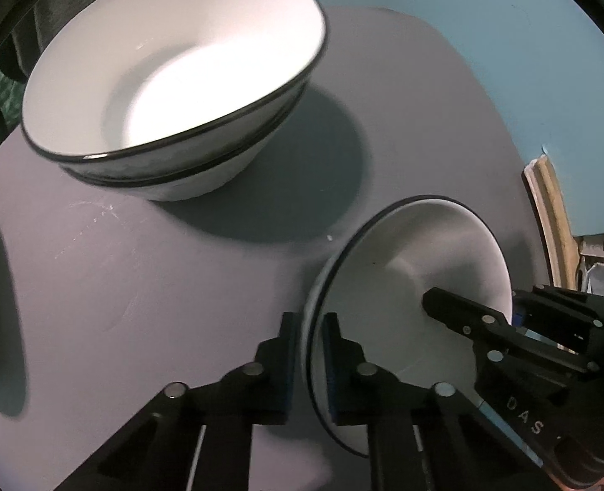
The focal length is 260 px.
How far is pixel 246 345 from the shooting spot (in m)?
0.131

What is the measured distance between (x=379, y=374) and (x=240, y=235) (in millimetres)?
99

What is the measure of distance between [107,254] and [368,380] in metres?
0.144

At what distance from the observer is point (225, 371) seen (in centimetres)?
12.6

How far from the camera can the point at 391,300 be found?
0.136m

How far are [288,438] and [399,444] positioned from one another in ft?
0.383

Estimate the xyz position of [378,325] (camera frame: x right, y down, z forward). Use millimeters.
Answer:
(43, 45, 134)

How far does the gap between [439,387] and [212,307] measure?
0.113m

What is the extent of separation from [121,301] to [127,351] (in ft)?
0.096

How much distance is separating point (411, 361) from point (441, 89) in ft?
0.815

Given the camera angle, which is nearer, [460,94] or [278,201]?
[278,201]

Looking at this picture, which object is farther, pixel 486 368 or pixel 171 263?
pixel 171 263

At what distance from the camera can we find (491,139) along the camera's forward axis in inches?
8.16

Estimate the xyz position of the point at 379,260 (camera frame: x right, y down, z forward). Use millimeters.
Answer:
(41, 8, 132)

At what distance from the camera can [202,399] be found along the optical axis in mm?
65

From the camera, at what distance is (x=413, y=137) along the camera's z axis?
6.91 inches

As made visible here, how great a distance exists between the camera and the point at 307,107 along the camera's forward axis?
6.08 inches

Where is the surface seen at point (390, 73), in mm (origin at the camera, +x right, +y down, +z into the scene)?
(77, -154, 179)

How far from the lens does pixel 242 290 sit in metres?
0.134

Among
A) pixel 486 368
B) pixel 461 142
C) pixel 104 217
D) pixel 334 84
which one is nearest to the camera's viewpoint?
pixel 486 368

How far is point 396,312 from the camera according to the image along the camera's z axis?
0.136 m

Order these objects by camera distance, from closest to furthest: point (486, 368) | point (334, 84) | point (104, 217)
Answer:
point (486, 368) < point (104, 217) < point (334, 84)
